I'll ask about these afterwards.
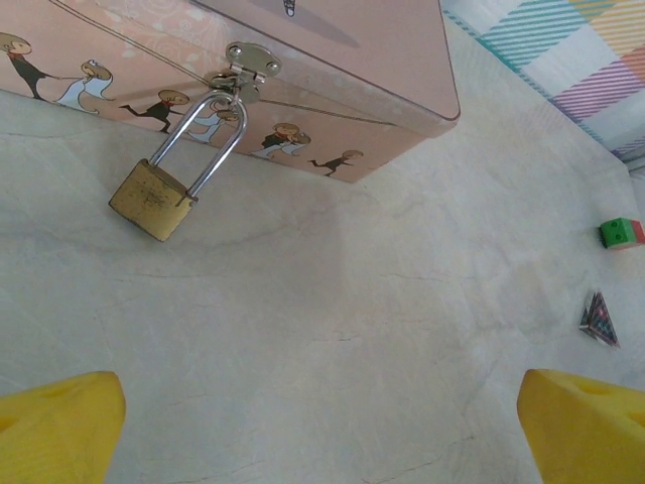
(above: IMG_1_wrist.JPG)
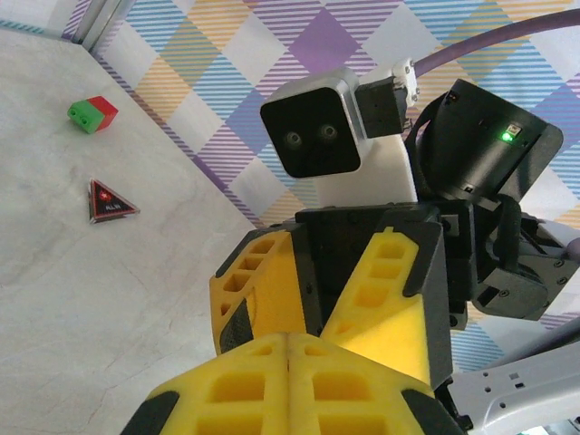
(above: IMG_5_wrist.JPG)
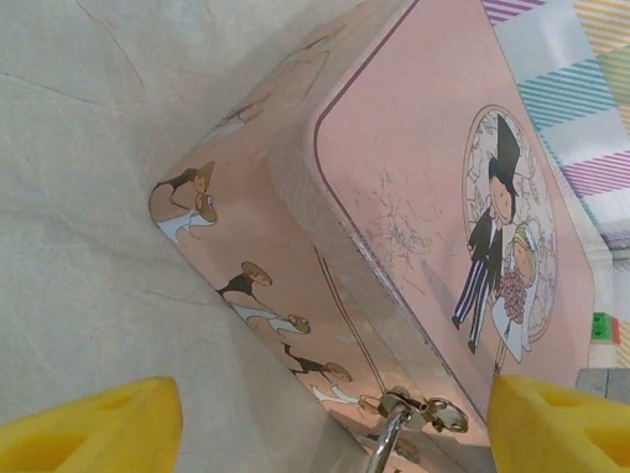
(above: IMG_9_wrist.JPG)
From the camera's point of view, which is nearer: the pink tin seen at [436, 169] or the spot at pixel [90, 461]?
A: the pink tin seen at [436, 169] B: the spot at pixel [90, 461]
B
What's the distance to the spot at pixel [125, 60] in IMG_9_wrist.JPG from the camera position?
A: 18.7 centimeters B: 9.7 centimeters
A
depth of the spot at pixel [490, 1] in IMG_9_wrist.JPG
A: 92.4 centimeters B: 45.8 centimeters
B
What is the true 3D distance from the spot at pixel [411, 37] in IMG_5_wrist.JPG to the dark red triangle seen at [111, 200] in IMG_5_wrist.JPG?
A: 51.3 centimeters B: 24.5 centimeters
A
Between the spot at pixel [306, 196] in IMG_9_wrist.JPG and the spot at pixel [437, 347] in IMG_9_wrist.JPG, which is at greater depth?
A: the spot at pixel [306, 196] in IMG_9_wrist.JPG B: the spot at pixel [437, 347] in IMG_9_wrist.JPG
B
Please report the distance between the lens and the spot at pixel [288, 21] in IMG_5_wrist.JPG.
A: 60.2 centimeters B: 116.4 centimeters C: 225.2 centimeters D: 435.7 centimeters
A
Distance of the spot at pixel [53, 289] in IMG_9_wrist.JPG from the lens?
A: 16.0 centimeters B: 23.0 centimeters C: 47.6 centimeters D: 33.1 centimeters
A
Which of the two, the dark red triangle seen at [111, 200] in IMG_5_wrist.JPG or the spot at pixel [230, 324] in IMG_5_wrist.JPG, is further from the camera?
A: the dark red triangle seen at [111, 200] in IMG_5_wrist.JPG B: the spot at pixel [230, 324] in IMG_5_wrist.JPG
A
